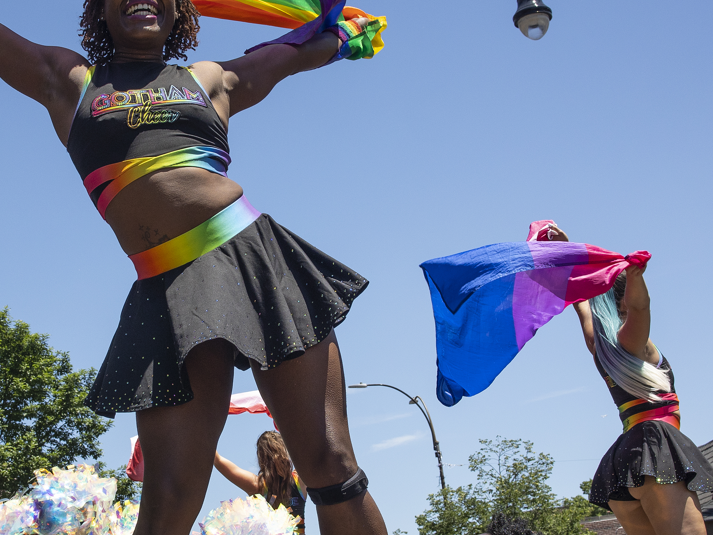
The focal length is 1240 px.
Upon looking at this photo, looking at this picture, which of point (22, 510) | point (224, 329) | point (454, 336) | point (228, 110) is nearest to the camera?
point (224, 329)

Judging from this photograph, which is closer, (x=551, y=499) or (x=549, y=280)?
(x=549, y=280)

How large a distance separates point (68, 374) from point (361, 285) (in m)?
31.8

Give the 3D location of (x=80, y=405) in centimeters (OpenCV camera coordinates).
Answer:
(-746, 373, 3280)

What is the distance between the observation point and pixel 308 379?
3.19m

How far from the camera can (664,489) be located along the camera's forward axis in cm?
537

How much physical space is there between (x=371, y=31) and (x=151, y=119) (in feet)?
3.48

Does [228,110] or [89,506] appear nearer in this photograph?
[228,110]

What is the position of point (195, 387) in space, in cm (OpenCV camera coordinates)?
(-41, 30, 311)

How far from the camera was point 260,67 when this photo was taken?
3821 millimetres

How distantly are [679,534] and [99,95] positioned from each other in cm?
326

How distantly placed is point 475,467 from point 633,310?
24286 millimetres

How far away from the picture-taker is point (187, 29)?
150 inches

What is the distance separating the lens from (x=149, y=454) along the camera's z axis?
10.2 feet

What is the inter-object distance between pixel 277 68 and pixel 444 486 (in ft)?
76.3

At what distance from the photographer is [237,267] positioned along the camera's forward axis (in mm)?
3235

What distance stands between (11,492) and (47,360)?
457 cm

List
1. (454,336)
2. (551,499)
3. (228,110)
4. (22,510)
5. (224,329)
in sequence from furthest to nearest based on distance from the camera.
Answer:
(551,499), (22,510), (454,336), (228,110), (224,329)

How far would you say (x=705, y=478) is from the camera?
5384mm

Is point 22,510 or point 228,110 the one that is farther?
point 22,510

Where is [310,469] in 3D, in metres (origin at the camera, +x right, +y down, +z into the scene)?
(-0.12, 0.52, 3.16)

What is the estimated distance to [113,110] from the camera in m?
3.36

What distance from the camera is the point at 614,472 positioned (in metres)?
5.53
